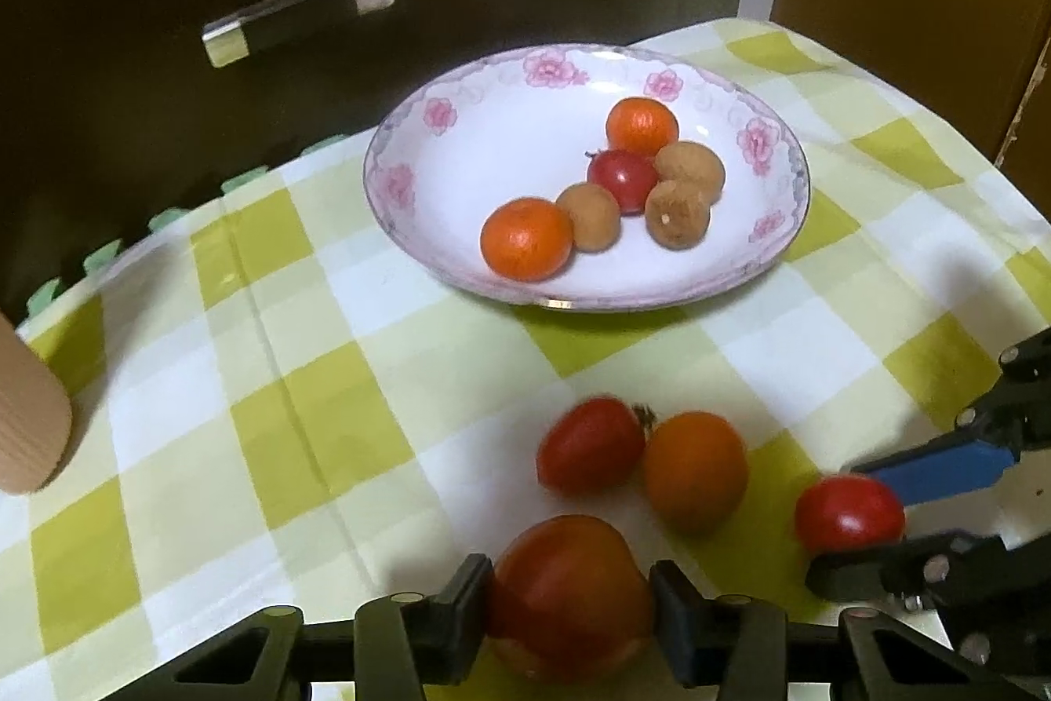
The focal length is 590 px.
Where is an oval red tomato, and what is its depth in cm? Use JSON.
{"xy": [590, 446], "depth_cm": 16.8}
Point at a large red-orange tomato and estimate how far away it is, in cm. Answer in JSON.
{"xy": [568, 590], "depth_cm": 12.6}
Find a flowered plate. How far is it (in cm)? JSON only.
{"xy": [451, 167], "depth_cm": 23.8}
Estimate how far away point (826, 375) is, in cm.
20.6
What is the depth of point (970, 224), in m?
0.239
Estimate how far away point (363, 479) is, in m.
0.181
